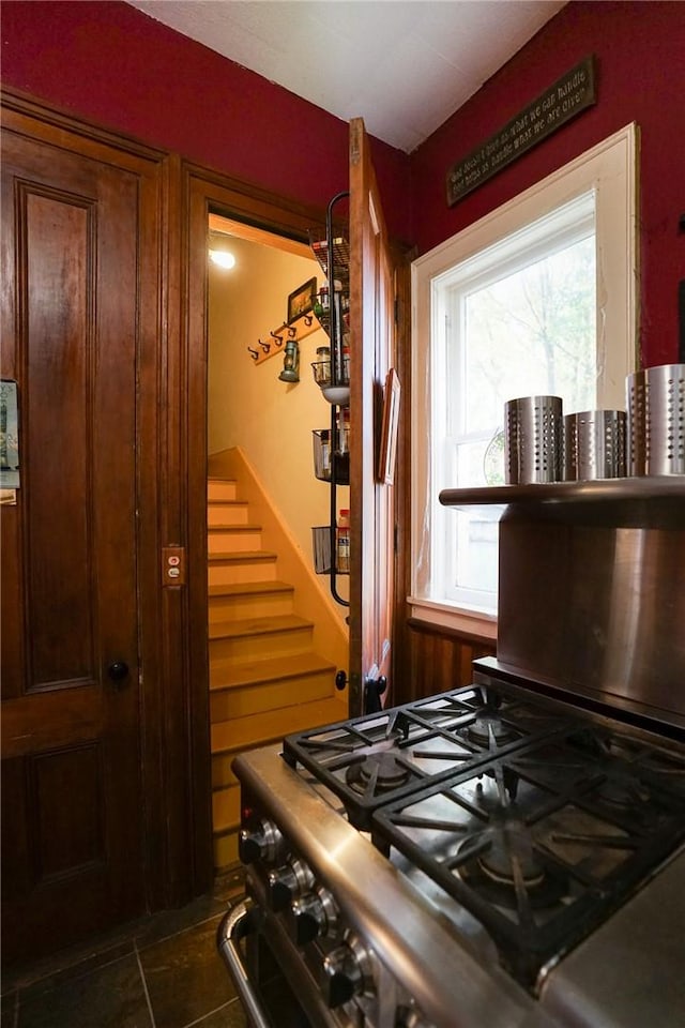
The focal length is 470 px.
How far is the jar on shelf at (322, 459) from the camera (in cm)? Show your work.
Opposite edges: (320, 429), (323, 481)
True span ~ 19.5 cm
Span in the image = sqrt((323 - 320)**2 + (481 - 429)**2) = 52 px
Distance = focal length * true span / span in the image = 470 * 19.5 / 52 = 176.2 cm
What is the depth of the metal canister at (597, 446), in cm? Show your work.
Opposite edges: (594, 410), (594, 480)
True span ~ 13.8 cm
Span in the image = 480 - 410 = 70 px
Distance = focal length * true span / span in the image = 470 * 13.8 / 70 = 92.7 cm
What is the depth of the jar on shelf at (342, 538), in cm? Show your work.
Opposite edges: (343, 509), (343, 575)
True span ~ 24.3 cm
Span in the image = 575 - 509 = 66 px
Distance = focal length * true span / span in the image = 470 * 24.3 / 66 = 173.0 cm
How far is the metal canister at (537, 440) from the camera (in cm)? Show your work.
Opposite edges: (533, 396), (533, 484)
True span ~ 18.8 cm
Span in the image = 484 - 396 = 88 px
Distance = focal length * true span / span in the image = 470 * 18.8 / 88 = 100.4 cm
